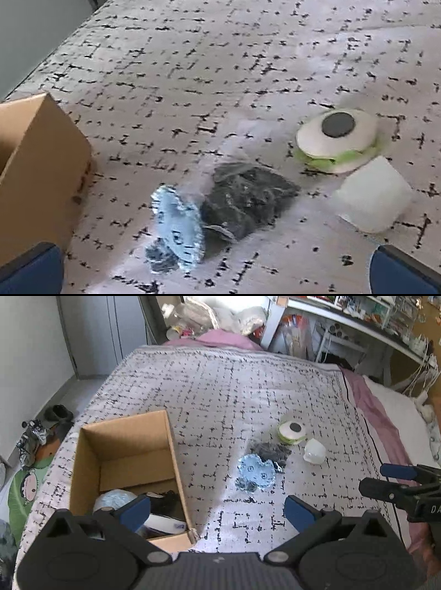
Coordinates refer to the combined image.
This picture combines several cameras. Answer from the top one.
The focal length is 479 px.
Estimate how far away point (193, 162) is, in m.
0.415
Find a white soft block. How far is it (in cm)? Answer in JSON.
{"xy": [373, 200], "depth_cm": 28.5}
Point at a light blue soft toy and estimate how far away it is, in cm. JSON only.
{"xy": [178, 222], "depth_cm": 31.9}
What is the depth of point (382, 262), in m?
0.116
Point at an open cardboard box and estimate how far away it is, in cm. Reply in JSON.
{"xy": [22, 158], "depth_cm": 36.4}
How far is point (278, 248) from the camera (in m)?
0.316
